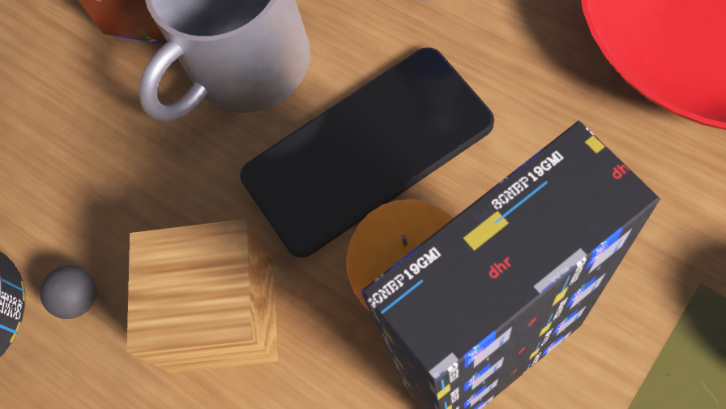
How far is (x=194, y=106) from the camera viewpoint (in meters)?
0.484

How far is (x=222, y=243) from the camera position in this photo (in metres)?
0.404

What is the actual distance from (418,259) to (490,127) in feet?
0.749

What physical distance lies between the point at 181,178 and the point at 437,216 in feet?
0.568

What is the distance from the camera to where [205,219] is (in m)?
0.477

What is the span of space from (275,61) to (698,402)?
0.295 metres

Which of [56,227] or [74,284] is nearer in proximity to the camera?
[74,284]

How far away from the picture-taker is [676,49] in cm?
47.8

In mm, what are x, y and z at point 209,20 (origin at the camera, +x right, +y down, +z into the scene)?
(-100, -120, 519)

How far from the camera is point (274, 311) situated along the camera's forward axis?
17.63 inches

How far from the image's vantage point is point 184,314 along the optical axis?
39.2cm

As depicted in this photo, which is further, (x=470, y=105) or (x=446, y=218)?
(x=470, y=105)

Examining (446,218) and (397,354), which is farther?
(446,218)

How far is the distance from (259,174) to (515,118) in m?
0.157

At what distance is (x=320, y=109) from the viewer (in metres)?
0.495

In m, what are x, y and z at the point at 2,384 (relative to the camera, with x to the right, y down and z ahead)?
(-0.205, 0.102, 0.454)

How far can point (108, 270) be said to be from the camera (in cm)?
47.2
